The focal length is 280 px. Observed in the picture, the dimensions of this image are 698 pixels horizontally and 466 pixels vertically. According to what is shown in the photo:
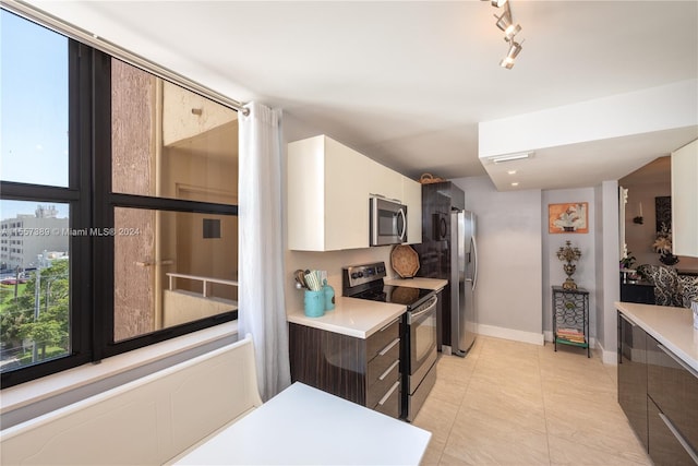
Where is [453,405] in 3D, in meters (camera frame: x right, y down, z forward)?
(0.90, 1.49, 2.44)

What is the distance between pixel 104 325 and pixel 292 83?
5.18 feet

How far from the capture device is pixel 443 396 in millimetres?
2572

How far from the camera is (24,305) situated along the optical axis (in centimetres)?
116

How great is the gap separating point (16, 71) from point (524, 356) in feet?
15.2

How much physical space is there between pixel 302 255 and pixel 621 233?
11.9ft

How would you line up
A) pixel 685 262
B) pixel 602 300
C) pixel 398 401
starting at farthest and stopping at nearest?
pixel 685 262 > pixel 602 300 > pixel 398 401

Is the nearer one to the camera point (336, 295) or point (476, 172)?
point (336, 295)

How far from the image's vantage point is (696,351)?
1410 millimetres

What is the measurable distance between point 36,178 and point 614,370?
190 inches

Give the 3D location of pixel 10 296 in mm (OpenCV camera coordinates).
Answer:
(-1341, 250, 1118)

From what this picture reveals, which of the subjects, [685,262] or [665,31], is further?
[685,262]

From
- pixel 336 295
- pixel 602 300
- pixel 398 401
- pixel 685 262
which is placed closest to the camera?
pixel 398 401

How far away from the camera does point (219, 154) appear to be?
2027mm

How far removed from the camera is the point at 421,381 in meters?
2.38

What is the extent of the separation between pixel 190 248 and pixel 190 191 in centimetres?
38

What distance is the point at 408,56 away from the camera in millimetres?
1377

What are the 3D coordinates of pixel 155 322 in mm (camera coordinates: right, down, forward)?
(-1108, 512, 1616)

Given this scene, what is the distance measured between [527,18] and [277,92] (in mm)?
1310

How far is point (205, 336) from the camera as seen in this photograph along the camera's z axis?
1671 millimetres

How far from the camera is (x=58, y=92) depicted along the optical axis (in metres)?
1.23

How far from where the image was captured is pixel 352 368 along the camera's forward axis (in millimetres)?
1725

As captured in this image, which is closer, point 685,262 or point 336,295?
point 336,295
